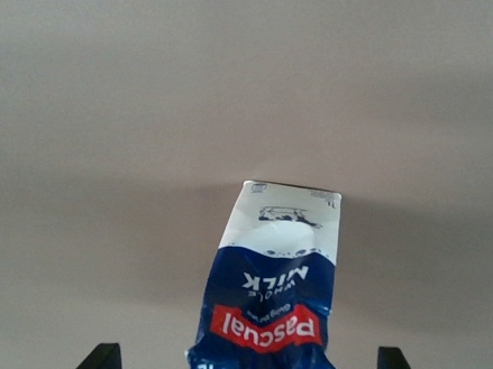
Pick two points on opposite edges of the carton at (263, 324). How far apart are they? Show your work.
Real size: about 5.3 cm
Opposite edges: (198, 323), (326, 325)
Size in pixels = sqrt((326 - 198)^2 + (325 - 323)^2) = 128 px
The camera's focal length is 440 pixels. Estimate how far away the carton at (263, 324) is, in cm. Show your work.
Distance from the camera = focal length * real size / size in pixels = 440 * 5.3 / 128 = 18.2 cm
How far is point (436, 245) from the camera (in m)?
0.336
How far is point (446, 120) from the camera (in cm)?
29.8
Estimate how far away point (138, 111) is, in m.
0.317
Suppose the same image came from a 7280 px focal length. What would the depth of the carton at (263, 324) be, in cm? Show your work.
Distance from the camera = focal length * real size / size in pixels = 7280 * 5.3 / 128 = 301.4 cm
